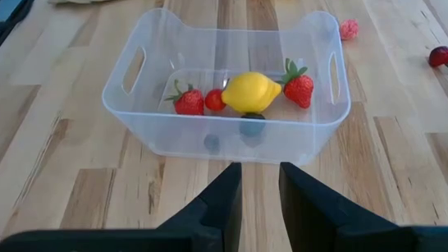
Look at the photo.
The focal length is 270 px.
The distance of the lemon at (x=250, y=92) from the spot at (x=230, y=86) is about 0.025 m.
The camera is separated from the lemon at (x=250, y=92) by 0.268 m.
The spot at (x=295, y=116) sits 0.292 m from the camera.
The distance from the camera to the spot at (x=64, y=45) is 0.388 m.
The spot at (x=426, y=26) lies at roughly 0.360 m from the camera.
